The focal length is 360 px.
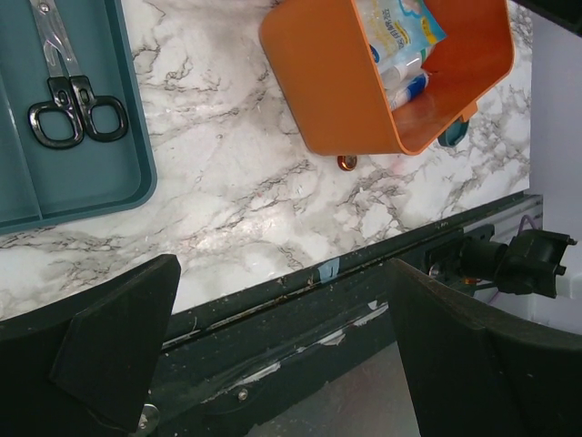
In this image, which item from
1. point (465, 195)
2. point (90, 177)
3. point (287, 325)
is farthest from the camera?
point (465, 195)

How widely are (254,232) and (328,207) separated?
10.0cm

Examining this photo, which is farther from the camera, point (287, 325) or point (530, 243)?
point (530, 243)

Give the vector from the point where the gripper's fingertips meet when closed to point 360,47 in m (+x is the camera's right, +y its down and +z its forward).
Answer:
(0.054, -0.144, 0.104)

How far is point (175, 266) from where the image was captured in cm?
14.8

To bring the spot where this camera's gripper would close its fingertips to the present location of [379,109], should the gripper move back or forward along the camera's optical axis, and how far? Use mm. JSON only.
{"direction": "forward", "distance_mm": 125}

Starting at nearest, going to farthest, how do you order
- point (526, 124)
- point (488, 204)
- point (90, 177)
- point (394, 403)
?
1. point (90, 177)
2. point (394, 403)
3. point (488, 204)
4. point (526, 124)

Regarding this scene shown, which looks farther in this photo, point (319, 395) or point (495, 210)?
point (495, 210)

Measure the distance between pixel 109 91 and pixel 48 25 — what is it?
5.2 cm

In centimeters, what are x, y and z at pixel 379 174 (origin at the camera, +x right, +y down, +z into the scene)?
(11.0, -6.2, 45.5)

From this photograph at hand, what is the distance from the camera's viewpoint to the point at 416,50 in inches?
14.94

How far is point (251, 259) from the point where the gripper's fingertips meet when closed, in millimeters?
212

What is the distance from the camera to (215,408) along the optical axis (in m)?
0.347

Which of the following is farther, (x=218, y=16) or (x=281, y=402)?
(x=281, y=402)

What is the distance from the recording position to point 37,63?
0.239 meters

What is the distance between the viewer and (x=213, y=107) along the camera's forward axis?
1.042 ft

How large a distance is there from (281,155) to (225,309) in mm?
164

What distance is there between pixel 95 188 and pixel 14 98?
75 millimetres

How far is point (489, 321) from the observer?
0.080m

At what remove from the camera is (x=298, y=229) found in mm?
388

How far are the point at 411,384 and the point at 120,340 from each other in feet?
0.295

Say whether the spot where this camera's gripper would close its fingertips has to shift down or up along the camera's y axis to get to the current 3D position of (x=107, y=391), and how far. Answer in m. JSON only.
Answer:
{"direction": "down", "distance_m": 0.026}

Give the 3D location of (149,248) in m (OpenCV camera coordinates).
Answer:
(-0.121, 0.021, 0.298)

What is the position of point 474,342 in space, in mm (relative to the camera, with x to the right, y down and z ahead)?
(38, 25, 74)

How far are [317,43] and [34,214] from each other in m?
0.246

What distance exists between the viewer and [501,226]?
0.667 metres

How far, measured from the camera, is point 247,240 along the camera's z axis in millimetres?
353
